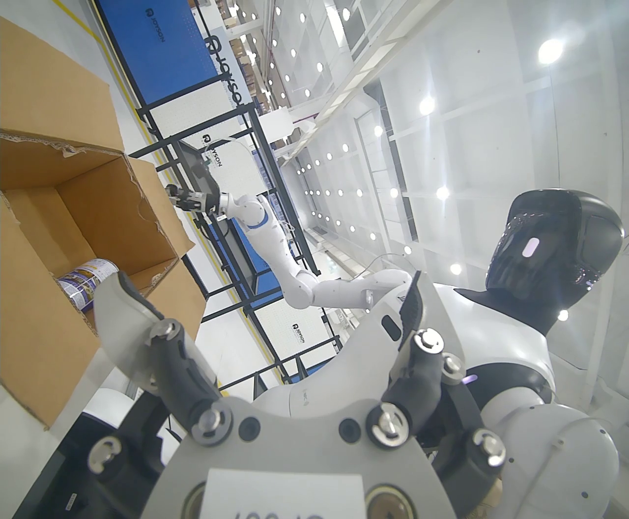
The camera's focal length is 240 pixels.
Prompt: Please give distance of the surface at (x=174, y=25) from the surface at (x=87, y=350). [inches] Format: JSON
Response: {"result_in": 145.2}

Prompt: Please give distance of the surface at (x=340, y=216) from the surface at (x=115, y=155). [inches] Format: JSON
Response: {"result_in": 291.1}

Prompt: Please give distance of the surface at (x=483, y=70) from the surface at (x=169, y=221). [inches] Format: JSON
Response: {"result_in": 231.2}

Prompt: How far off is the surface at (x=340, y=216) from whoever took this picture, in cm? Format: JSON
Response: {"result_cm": 750.5}

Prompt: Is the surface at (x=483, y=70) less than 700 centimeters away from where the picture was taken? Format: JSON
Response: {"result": true}

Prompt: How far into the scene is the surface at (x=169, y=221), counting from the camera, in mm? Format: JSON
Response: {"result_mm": 536}

